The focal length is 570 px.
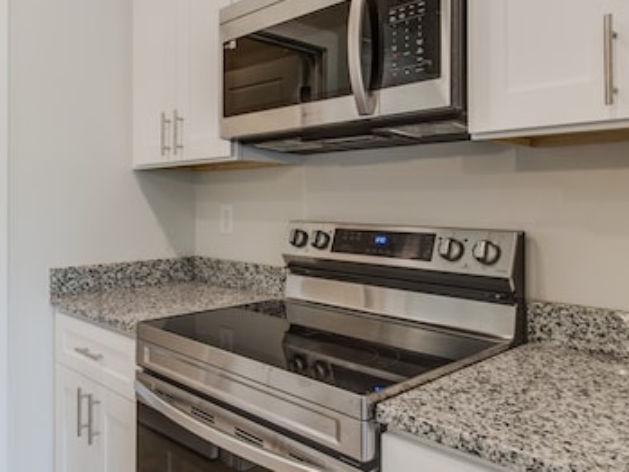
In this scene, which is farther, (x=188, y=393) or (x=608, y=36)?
(x=188, y=393)

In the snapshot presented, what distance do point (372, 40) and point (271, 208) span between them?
93 cm

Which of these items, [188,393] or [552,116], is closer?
[552,116]

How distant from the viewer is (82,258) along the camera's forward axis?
207 cm

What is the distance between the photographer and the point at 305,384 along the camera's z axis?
1.12 metres

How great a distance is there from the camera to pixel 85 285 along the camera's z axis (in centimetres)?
207

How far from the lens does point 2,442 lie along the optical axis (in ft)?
6.16

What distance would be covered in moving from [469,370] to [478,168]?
0.58 metres

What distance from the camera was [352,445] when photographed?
41.1 inches

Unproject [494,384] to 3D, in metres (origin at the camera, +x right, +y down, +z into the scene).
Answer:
(0.33, 0.27, 1.14)

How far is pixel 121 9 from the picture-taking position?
2.12 metres

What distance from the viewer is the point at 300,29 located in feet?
4.85

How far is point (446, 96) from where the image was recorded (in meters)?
1.22

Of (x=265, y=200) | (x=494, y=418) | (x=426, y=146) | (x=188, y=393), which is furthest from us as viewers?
(x=265, y=200)

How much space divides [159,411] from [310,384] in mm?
568

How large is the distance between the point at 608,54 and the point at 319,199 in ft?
3.46

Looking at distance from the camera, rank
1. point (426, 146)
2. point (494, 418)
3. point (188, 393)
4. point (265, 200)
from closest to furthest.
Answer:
point (494, 418) < point (188, 393) < point (426, 146) < point (265, 200)

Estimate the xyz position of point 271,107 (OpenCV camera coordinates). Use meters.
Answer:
(-0.12, -0.36, 1.57)

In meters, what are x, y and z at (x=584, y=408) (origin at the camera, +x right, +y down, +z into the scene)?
(0.44, 0.28, 1.03)

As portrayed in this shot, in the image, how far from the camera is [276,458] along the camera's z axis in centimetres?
117

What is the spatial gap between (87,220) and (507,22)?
159cm

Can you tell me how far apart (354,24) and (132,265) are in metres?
1.38

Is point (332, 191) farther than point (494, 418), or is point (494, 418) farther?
point (332, 191)
